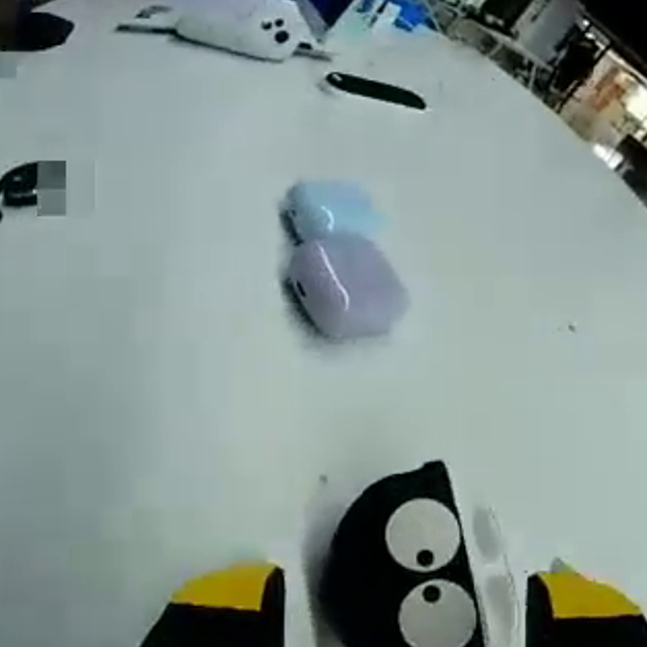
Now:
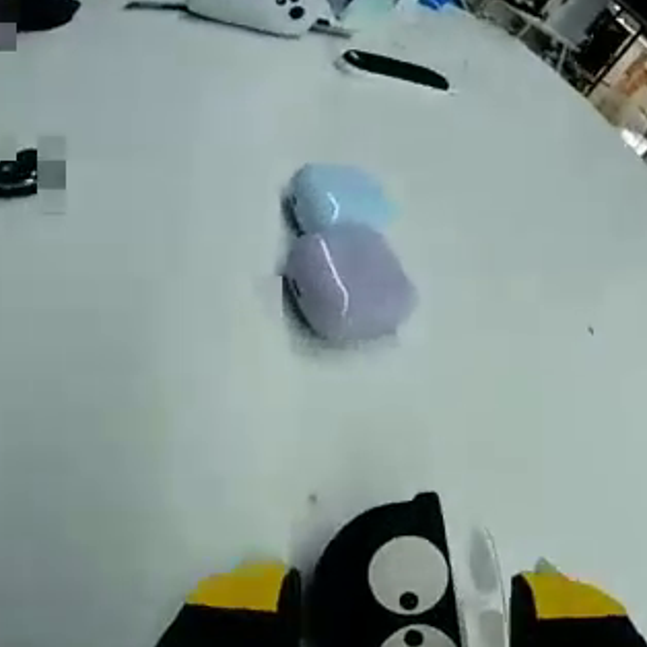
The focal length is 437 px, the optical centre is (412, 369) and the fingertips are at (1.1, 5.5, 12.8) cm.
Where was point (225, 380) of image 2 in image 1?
[234, 373]
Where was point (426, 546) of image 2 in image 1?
[438, 506]
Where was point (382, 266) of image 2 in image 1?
[376, 272]
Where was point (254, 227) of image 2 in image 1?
[253, 237]
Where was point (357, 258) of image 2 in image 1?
[353, 264]
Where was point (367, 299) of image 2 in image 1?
[365, 299]
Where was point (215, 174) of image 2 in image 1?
[214, 188]
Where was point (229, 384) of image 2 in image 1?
[238, 377]
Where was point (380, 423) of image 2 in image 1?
[381, 412]
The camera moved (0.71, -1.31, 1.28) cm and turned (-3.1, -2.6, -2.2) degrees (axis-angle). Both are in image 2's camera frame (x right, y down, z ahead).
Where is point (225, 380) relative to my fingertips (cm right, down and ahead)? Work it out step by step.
Match in image 1: (234, 373)
Lens distortion: small
Without the rotation = (234, 373) rotated by (3.1, 2.6, 2.2) degrees = (257, 343)
Parallax in y = 343 − 380 = -37 px
Pixels from centre = 343 − 369 = -26 px
Depth = (focal length × move down − pixels from centre × move ahead) ÷ parallax = (437 × (-1.31) − (-26) × 1.28) ÷ (-37) = (-572.47 − (-33.28)) ÷ (-37) = -539.19 ÷ (-37) = 14.6 cm
Right of the camera ≈ -6.7 cm
Down from the camera ≈ 0.4 cm
Offset = (right, down, depth) − fingertips = (-6.7, 0.4, 14.6) − (1.1, 5.5, 12.8) = (-7.8, -5.1, 1.8) cm
Would closing now pinch that exact spot? no
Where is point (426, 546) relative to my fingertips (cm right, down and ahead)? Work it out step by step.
Match in image 1: (438, 506)
Lens distortion: too large to triangulate
Depth by eye ≈ 10.9 cm
Right of the camera ≈ 0.4 cm
Down from the camera ≈ 4.7 cm
Offset = (right, down, depth) − fingertips = (0.4, 4.7, 10.9) − (1.1, 5.5, 12.8) = (-0.7, -0.8, -1.9) cm
Would closing now pinch that exact spot? yes
